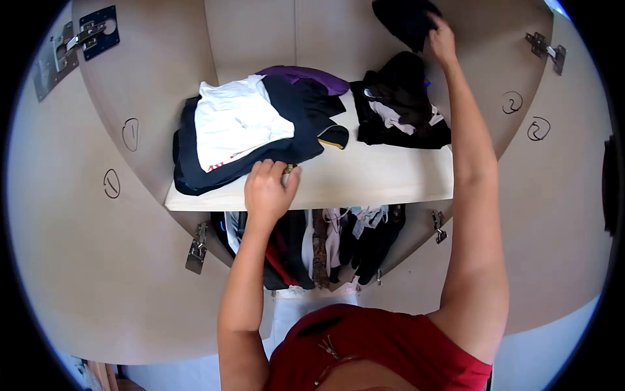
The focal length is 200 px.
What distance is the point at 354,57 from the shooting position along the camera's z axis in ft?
2.148

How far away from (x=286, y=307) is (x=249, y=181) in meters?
1.590

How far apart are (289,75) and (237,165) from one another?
0.391 m

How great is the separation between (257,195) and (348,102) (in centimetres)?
46.9

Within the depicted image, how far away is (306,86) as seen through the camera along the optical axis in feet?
1.809

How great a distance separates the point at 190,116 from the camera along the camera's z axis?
0.426m

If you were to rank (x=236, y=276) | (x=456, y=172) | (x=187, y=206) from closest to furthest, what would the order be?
(x=456, y=172), (x=236, y=276), (x=187, y=206)

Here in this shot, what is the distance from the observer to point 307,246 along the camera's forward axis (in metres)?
0.705

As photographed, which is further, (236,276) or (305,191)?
(305,191)

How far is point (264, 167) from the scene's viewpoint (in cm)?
35.8

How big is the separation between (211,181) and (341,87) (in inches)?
20.85

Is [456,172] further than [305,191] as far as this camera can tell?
No

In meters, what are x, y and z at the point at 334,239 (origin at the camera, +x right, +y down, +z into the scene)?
(0.078, 0.198, 0.710)

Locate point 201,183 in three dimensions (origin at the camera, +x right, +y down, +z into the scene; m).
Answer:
(-0.234, -0.004, 0.376)

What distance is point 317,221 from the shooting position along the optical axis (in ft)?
2.228

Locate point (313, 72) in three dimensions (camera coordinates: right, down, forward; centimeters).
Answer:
(0.2, -39.9, 63.4)

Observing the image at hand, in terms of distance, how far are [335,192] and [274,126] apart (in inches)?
7.64

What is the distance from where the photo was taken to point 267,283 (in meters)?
0.950

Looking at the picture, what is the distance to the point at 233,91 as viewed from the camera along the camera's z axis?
1.514 feet

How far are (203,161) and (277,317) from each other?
1616 mm

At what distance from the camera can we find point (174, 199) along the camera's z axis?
0.370 meters

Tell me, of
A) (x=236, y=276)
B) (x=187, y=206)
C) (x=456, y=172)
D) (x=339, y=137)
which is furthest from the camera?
(x=339, y=137)
